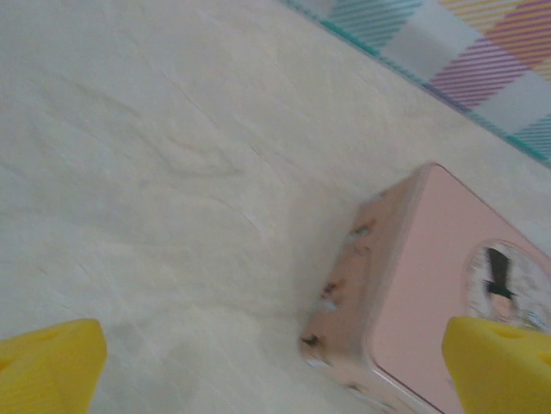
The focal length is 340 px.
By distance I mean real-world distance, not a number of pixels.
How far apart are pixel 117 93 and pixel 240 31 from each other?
0.511 ft

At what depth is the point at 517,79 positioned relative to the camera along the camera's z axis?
451 millimetres

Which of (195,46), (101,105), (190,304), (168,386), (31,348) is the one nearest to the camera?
(31,348)

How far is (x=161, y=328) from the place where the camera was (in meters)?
0.232

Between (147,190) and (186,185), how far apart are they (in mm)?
31

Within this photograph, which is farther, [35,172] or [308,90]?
[308,90]

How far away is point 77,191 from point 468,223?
299 mm

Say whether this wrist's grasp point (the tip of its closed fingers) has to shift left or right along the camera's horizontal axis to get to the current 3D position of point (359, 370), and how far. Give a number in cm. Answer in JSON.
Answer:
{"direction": "right", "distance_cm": 5.4}

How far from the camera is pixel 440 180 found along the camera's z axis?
0.273 meters

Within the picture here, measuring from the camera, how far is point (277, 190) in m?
0.309

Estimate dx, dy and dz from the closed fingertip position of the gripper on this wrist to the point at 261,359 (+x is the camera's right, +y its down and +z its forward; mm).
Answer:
(-8, 78, 159)

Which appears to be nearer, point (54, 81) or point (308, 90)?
point (54, 81)

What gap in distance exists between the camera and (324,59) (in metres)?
0.397

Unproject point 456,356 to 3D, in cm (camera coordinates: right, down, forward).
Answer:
(4.9, 3.9, 8.8)

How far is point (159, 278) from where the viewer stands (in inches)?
9.56

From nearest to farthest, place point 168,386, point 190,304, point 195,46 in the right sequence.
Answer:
1. point 168,386
2. point 190,304
3. point 195,46

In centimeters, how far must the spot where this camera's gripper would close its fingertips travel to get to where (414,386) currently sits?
15.2

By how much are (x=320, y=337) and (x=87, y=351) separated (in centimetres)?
18.8

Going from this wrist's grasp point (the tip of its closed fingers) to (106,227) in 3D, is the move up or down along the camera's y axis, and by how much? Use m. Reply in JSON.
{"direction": "up", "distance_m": 0.022}

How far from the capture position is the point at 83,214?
237 mm

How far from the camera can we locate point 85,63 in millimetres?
276

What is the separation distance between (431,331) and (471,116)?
1.392 feet

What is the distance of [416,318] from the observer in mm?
216

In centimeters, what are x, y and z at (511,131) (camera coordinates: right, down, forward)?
(37.8, -12.0, 52.4)

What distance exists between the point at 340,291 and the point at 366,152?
0.175 m

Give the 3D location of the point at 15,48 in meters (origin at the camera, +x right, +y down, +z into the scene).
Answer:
(-0.196, -0.122, 0.257)

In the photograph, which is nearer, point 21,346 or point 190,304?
point 21,346
